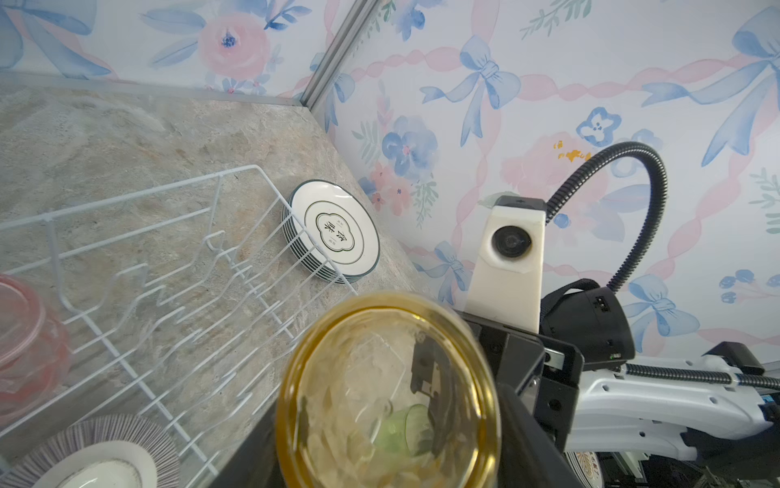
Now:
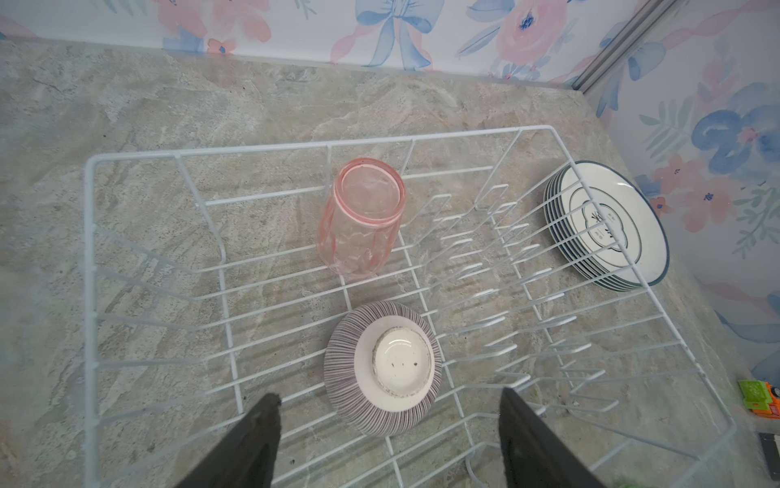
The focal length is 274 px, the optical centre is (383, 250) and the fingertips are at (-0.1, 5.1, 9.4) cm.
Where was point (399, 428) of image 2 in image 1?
out of view
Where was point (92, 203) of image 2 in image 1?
out of view
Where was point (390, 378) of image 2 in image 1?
out of view
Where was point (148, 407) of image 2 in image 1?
out of view
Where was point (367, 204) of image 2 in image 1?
out of view
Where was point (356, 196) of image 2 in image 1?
out of view
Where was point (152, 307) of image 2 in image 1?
out of view
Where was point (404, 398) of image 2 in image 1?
out of view
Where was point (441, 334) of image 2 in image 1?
[187, 408]
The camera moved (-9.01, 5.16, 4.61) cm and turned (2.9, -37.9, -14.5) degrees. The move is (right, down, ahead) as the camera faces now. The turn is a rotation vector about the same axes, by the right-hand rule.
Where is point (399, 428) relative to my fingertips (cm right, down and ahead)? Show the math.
Match in image 1: out of view, so can't triangulate
Depth by eye ≈ 22.3 cm
Right of the camera ≈ 1.3 cm
Down from the camera ≈ 13.6 cm
Offset = (right, down, depth) - fingertips = (1.3, 13.6, 22.3) - (-0.1, 5.1, 9.4) = (1.4, 8.5, 12.9) cm
Is that point where the fingertips would close? no
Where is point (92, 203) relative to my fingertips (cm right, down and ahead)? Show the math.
Match in image 1: out of view, so can't triangulate
Depth by eye ≈ 16.8 cm
Right of the camera ≈ -17.9 cm
Down from the camera ≈ -2.7 cm
Offset = (right, down, depth) - fingertips = (-17.9, -2.7, 16.8) - (-0.1, 5.1, 9.4) = (-17.8, -7.8, 7.4) cm
Is that point where the fingertips would close? no
